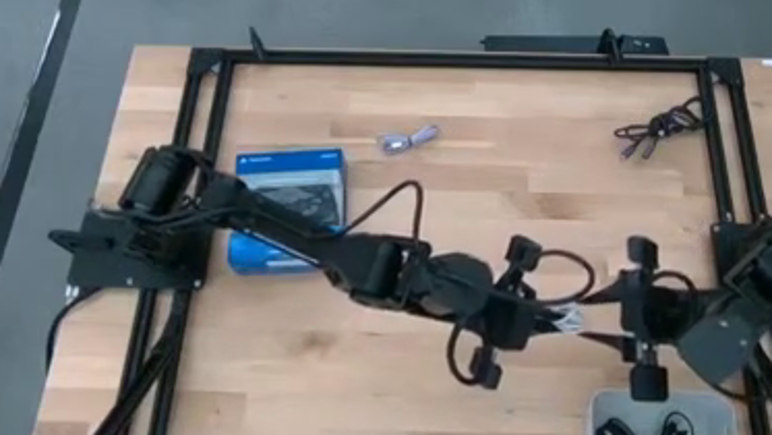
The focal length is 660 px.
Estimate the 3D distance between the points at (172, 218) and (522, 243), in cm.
37.7
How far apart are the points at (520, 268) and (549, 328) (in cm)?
9.6
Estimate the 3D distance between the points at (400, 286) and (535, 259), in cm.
16.0
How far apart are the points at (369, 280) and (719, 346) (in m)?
0.356
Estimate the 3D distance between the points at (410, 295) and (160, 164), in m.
0.297
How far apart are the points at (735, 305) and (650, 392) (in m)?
0.136
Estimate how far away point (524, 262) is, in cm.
75.7
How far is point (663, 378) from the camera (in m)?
0.741
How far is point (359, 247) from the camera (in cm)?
72.0
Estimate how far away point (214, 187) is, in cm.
66.7
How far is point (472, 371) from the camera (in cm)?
79.3
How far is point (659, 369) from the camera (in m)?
0.733
